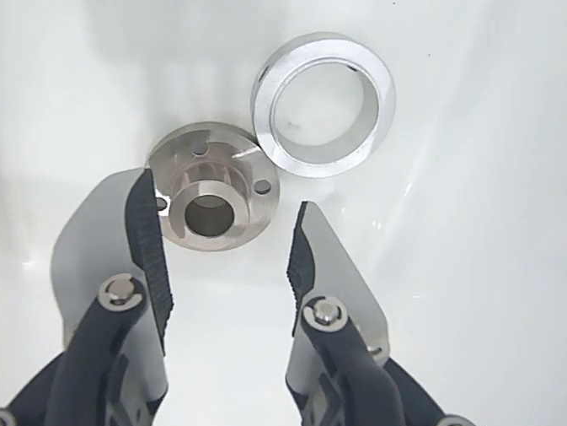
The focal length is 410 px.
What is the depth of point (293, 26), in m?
0.14
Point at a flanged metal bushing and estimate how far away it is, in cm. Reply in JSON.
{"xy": [216, 186], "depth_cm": 13.9}
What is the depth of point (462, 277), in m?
0.19
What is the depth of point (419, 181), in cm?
16.6
